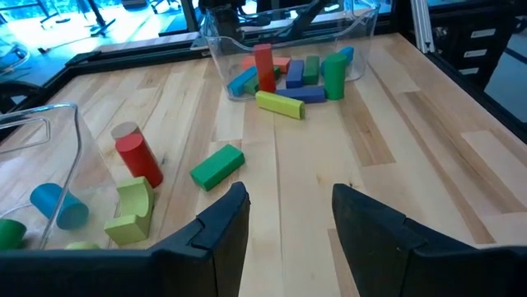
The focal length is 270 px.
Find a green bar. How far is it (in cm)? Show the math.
Position in the image: (335, 62)
Endpoints: (335, 53), (335, 99)
Span in the image = 99 − 53 = 46 px
True span ≈ 6.5 cm
Distance from the camera = focal length × true span ÷ span in the image = 270 × 6.5 ÷ 46 = 38.2 cm
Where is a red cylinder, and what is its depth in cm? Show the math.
Position in the image: (130, 144)
Endpoints: (124, 136), (157, 186)
Span in the image = √((157 − 124)² + (186 − 136)²) = 60 px
True span ≈ 6.7 cm
Distance from the camera = focal length × true span ÷ span in the image = 270 × 6.7 ÷ 60 = 30.1 cm
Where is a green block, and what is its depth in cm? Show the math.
Position in the image: (224, 162)
Endpoints: (196, 183), (239, 151)
Span in the image = √((239 − 196)² + (183 − 151)²) = 54 px
True span ≈ 6.2 cm
Distance from the camera = focal length × true span ÷ span in the image = 270 × 6.2 ÷ 54 = 31.0 cm
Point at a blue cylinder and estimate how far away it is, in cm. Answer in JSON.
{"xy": [72, 219], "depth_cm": 26.9}
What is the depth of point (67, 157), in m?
0.379
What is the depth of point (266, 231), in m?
0.252
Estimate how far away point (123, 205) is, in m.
0.282
